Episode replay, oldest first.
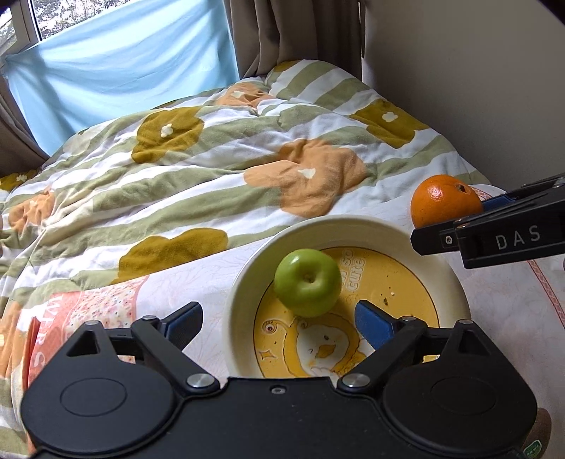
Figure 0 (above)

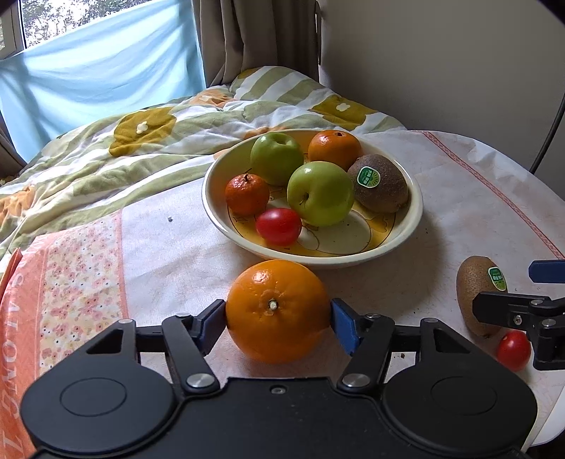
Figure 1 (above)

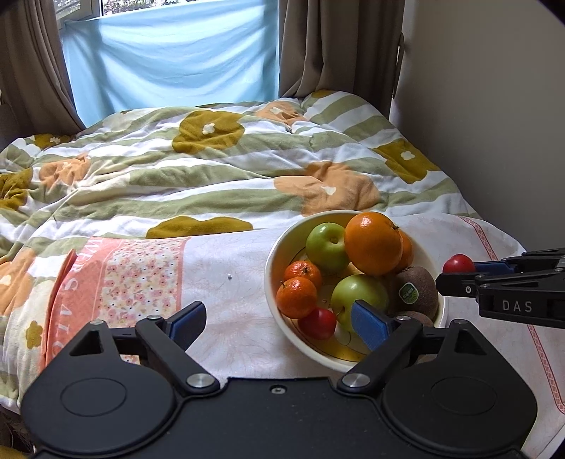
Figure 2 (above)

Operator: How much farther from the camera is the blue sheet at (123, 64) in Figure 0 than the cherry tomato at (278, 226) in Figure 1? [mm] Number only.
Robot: 669
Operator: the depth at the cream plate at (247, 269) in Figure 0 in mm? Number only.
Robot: 212
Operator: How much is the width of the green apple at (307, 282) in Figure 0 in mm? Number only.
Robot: 51
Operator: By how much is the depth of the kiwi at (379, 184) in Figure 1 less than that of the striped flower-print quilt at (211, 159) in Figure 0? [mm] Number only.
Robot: 439
